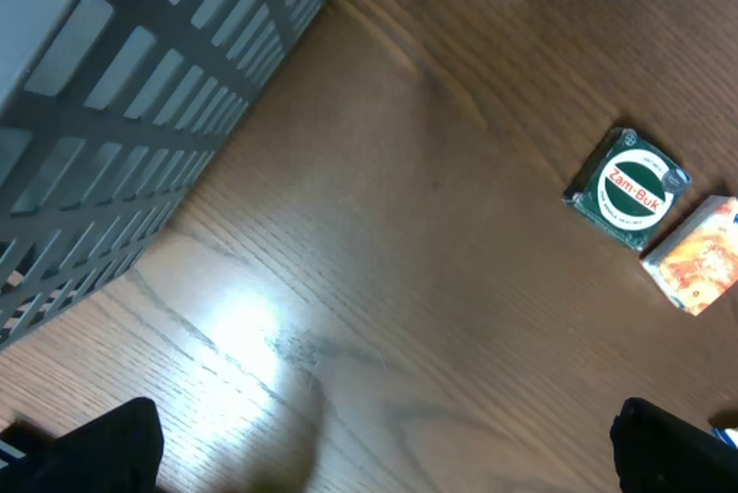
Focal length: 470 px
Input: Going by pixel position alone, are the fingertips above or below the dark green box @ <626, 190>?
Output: Below
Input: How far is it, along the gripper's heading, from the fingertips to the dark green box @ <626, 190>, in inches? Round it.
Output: 10 inches
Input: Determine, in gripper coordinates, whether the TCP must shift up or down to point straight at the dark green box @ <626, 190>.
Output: Down
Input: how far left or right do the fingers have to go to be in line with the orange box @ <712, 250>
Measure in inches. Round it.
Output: 9 inches to the right
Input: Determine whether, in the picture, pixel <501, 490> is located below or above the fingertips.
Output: Below
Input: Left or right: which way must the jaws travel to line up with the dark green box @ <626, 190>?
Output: Right
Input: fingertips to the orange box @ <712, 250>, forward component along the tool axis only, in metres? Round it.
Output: 0.23 metres
